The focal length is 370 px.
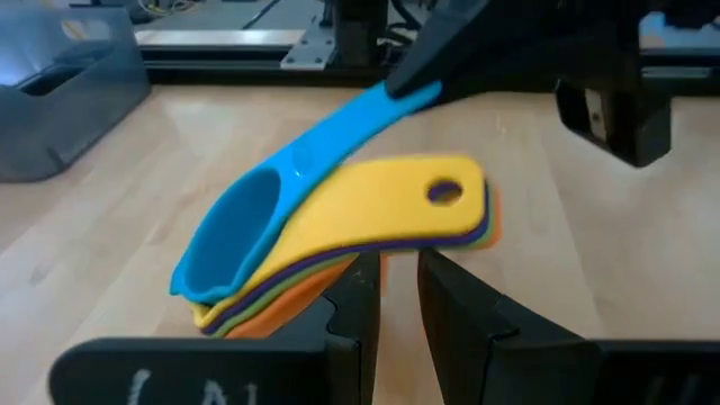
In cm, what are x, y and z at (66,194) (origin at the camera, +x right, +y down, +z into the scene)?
(-23.9, -1.0, 29.0)

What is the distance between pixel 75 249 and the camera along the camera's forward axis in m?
0.246

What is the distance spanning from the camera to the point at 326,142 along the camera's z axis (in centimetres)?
13.4

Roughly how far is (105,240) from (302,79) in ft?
0.813

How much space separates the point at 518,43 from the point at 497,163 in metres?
0.162

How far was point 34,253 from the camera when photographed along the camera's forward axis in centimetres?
24.5

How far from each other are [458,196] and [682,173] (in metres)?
0.263

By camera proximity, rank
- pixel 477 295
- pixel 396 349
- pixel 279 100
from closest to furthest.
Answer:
pixel 477 295, pixel 396 349, pixel 279 100

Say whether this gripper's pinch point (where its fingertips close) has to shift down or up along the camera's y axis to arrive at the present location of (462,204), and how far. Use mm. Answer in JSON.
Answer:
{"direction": "up", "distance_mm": 20}

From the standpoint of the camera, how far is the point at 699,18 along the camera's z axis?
127 millimetres

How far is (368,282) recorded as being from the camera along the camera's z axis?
81 mm

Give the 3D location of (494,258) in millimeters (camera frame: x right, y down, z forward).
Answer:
(80, 32, 222)

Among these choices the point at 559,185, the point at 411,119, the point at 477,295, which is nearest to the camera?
the point at 477,295

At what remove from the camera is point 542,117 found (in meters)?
0.336

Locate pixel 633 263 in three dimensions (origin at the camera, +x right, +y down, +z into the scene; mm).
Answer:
(160, 34, 213)

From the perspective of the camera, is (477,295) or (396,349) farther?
(396,349)

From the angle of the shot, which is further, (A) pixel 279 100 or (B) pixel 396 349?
(A) pixel 279 100

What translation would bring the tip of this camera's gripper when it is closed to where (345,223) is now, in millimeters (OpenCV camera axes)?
(-15, -14, 3)

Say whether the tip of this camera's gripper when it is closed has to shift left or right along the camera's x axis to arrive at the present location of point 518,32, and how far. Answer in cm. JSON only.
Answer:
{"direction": "right", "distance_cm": 4.7}

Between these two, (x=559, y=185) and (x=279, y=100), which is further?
(x=279, y=100)

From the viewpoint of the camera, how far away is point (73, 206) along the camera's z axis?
0.278 metres

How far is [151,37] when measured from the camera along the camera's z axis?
0.520 m

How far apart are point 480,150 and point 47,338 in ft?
1.030

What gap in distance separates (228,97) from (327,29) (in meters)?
0.159

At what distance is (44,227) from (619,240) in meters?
0.395

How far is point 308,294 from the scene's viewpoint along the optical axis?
0.123 meters

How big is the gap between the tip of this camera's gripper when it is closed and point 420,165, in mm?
33
